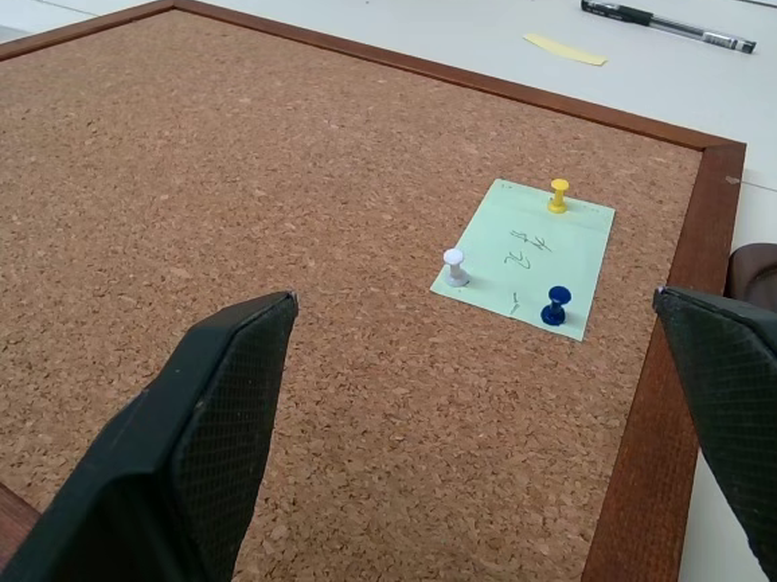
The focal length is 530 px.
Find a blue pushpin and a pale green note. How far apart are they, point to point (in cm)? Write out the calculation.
Blue pushpin: pixel (559, 296), depth ≈ 15.8 cm
Pale green note: pixel (524, 249), depth ≈ 19.1 cm
Offset across the image ≈ 1.5 cm
Depth offset = 19.1 - 15.8 = 3.3 cm
Total distance = √(offset across the image² + depth offset²) = √(1.5² + 3.3²) = 3.6 cm
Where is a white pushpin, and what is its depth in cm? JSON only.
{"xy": [459, 278], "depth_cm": 17.6}
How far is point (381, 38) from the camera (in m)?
0.371
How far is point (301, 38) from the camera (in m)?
0.334
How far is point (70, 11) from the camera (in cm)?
37.6
